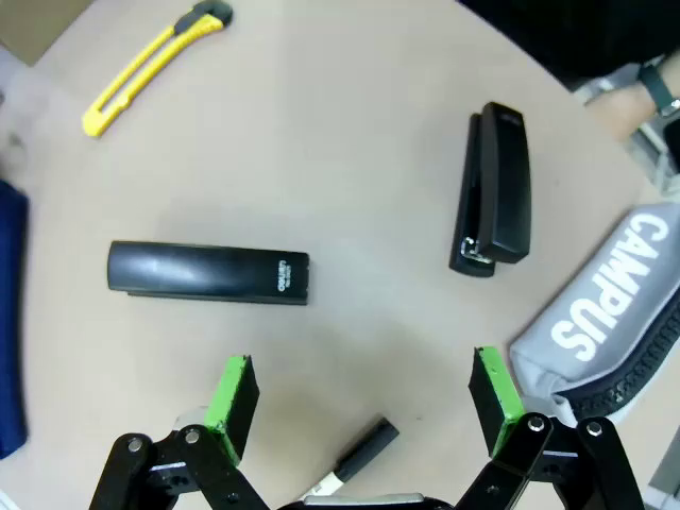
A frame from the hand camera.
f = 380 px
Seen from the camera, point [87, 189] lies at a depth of 23 cm.
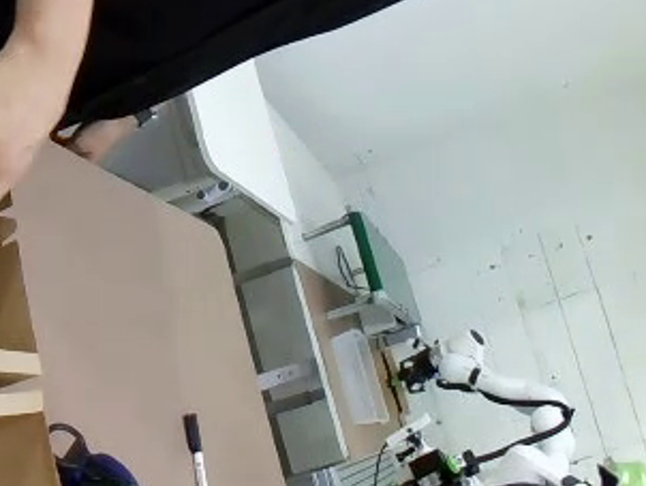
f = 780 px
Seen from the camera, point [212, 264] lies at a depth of 123 cm.
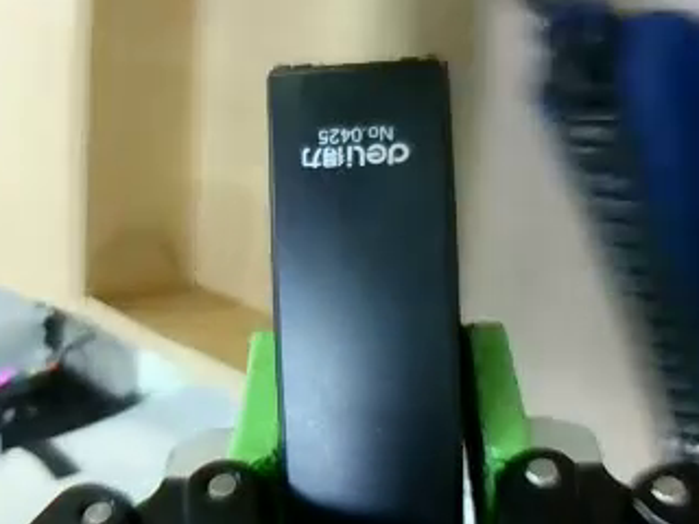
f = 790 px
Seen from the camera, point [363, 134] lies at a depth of 11 cm.
